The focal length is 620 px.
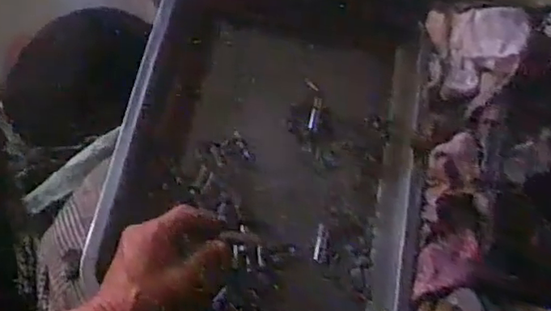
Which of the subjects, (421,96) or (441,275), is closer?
(441,275)

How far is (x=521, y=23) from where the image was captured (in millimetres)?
621

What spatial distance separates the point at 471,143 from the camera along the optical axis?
581 millimetres

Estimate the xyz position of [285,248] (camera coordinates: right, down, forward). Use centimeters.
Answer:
(0.8, 8.9, 60.5)

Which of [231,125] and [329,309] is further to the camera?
[231,125]

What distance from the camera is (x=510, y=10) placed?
2.069 ft

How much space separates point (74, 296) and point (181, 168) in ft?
0.517

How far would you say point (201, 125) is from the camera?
2.037 feet

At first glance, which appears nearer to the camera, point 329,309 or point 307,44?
point 329,309

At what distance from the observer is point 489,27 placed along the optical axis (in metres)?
0.620

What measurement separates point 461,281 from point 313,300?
0.128 meters

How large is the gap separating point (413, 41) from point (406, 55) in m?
0.015

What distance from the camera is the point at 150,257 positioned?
0.471 metres

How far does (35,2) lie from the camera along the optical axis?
124.2 cm

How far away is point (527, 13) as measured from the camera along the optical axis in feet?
2.050

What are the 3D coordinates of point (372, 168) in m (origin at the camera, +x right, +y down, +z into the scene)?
(0.094, 0.012, 0.631)

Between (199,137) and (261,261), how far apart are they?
13.6 centimetres

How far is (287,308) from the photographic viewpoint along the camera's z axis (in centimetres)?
57.5

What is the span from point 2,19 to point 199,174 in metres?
0.819

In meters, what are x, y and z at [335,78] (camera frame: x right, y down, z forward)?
(0.062, -0.081, 0.665)

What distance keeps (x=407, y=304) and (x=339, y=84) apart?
0.233 meters
